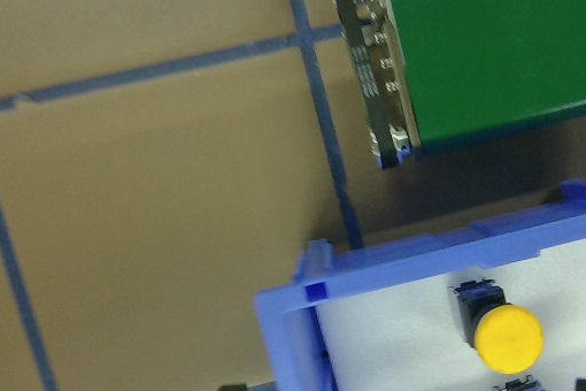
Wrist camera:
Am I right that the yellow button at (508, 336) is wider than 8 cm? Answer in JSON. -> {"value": false}
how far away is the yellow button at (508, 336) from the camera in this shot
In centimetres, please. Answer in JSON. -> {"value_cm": 29.5}
